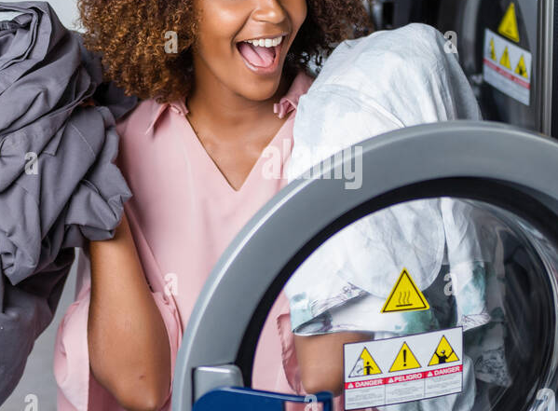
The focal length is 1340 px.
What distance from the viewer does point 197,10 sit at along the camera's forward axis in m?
1.64

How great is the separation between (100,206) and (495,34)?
1.03 metres

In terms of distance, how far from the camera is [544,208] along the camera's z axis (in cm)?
137

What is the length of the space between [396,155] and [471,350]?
339 millimetres

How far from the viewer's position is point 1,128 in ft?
4.82

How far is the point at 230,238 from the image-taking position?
1.70 metres

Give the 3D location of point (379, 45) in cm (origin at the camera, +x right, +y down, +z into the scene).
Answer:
(12, -18, 155)

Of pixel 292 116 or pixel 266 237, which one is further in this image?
pixel 292 116

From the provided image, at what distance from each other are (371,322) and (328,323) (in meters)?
0.05

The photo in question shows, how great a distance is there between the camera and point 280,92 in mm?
1739

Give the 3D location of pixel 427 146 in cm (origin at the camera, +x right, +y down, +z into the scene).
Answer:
(14, -6, 128)

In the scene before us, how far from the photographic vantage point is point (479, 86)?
243cm

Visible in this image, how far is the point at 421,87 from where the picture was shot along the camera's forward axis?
1.51m

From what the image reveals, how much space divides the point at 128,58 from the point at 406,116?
1.21 ft

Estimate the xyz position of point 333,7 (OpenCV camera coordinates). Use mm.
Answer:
(72, -259, 1759)

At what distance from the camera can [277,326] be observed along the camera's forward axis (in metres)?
1.55

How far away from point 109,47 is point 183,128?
14 cm

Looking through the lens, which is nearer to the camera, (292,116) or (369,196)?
(369,196)

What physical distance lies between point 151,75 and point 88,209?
230 millimetres

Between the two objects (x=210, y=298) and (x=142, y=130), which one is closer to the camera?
(x=210, y=298)

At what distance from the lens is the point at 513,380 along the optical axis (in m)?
1.54
